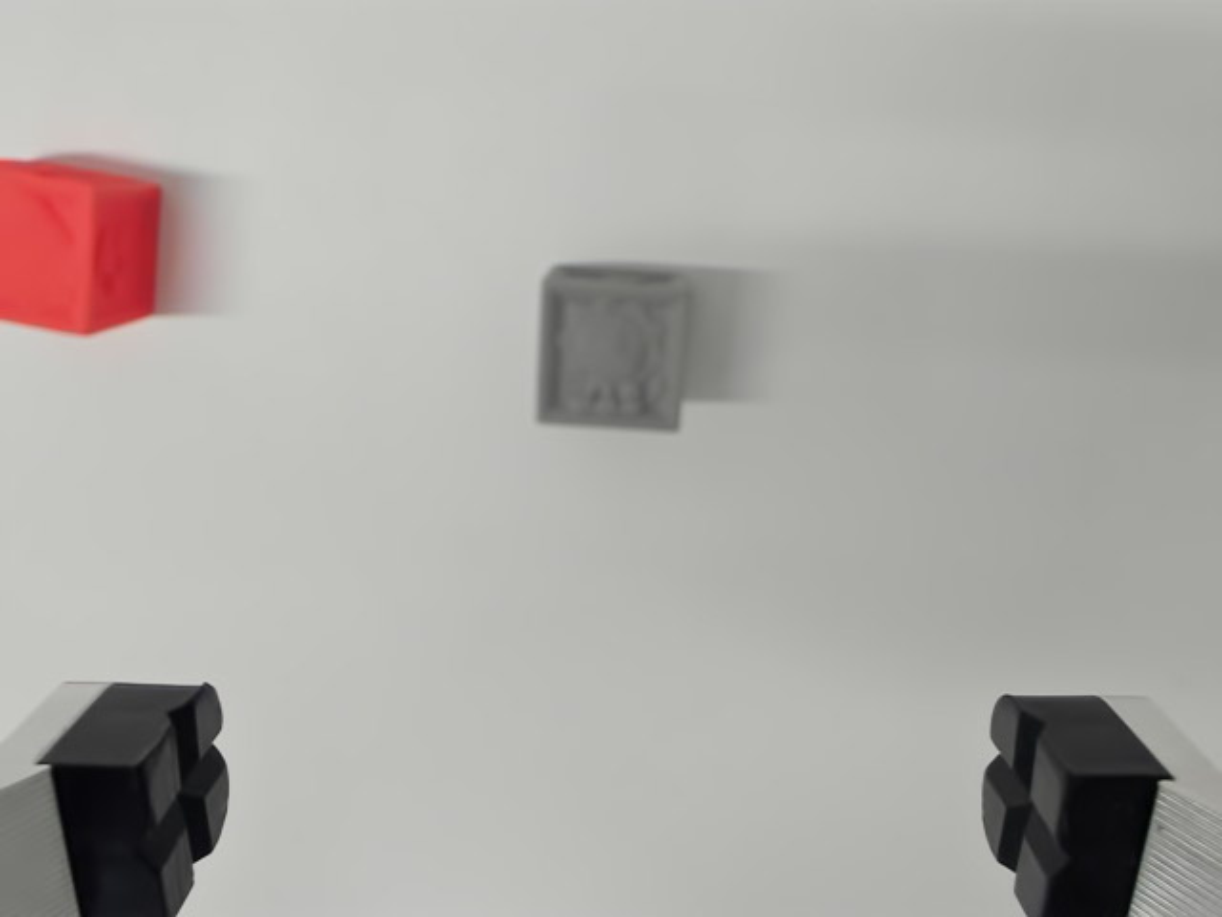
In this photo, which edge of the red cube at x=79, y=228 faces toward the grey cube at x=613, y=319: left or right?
right
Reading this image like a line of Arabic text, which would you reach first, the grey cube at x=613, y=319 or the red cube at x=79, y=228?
the grey cube
